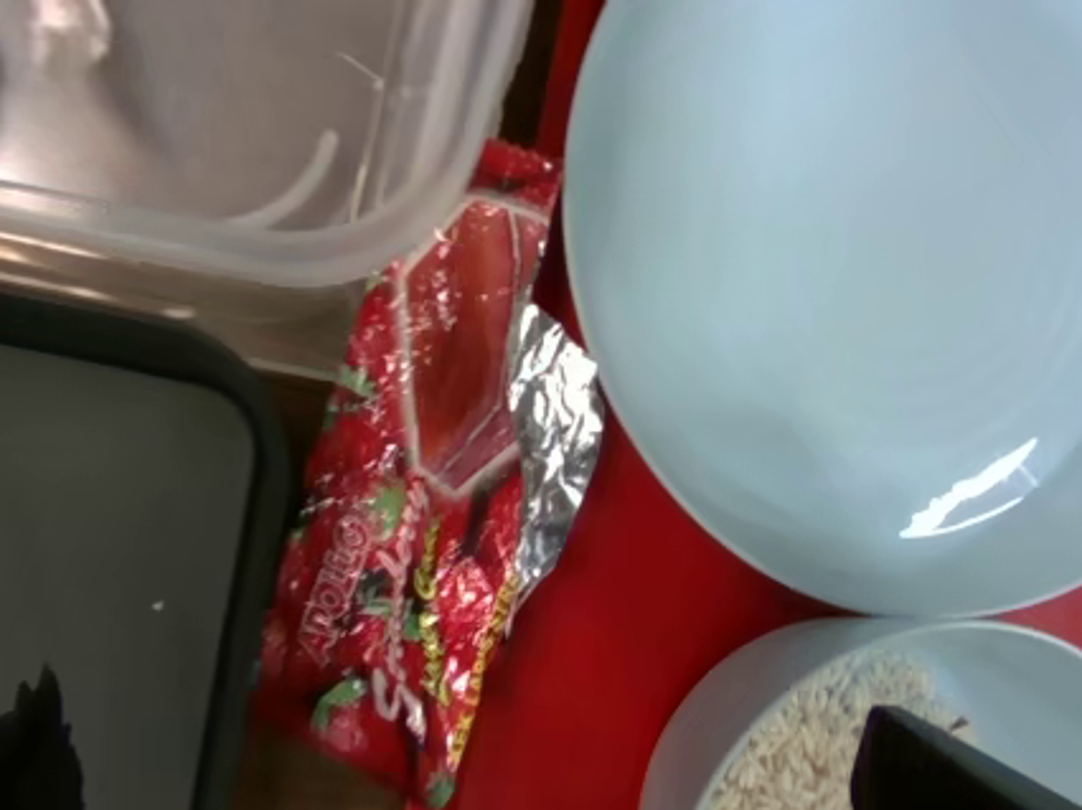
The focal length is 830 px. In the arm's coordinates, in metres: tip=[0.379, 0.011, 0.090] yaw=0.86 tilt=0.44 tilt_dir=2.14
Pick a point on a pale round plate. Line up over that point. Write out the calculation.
Pale round plate: at (925, 199)
Where the gripper would land: (409, 607)
Offset right in the image ≈ 0.131 m
Offset up in the image ≈ 0.098 m
Image right, in the arm's axes = (cos(yaw), sin(yaw)) = (cos(0.86), sin(0.86)) = (0.652, 0.758)
Image up, in the arm's axes = (-sin(yaw), cos(yaw)) = (-0.758, 0.652)
Move = offset right × image right + offset up × image up = 0.131 × (0.652, 0.758) + 0.098 × (-0.758, 0.652) = (0.011, 0.163) m
Goal = tip + move = (0.379, 0.011) + (0.011, 0.163) = (0.390, 0.174) m
Distance to move = √(0.011² + 0.163²) = 0.163 m
Lined up before the move (within 0.02 m)? 0.163 ≥ 0.02, so no
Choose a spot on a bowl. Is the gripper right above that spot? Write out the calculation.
Bowl: at (1065, 724)
Where the gripper would land: (409, 607)
Offset right in the image ≈ 0.148 m
Offset up in the image ≈ -0.027 m
Image right, in the arm's axes = (cos(yaw), sin(yaw)) = (cos(0.86), sin(0.86)) = (0.652, 0.758)
Image up, in the arm's axes = (-sin(yaw), cos(yaw)) = (-0.758, 0.652)
Move = offset right × image right + offset up × image up = 0.148 × (0.652, 0.758) + (-0.027) × (-0.758, 0.652) = (0.117, 0.095) m
Goal = tip + move = (0.379, 0.011) + (0.117, 0.095) = (0.496, 0.106) m
Distance to move = √(0.117² + 0.095²) = 0.151 m
Lined up (within 0.02 m)? 0.151 ≥ 0.02, so no
